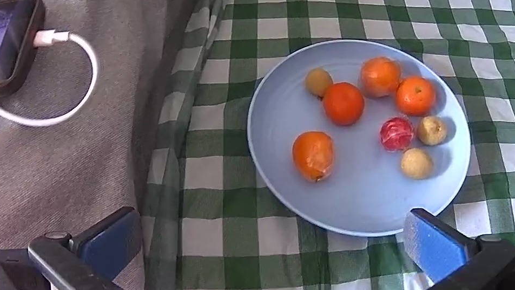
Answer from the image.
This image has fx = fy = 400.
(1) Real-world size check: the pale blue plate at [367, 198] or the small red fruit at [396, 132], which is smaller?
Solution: the small red fruit
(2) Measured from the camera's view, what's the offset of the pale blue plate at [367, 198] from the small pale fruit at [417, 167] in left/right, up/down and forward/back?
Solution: left 1.7 in, down 1.0 in, forward 0.1 in
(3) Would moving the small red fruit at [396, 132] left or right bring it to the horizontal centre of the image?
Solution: left
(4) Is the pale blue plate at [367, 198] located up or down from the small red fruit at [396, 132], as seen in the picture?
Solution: down
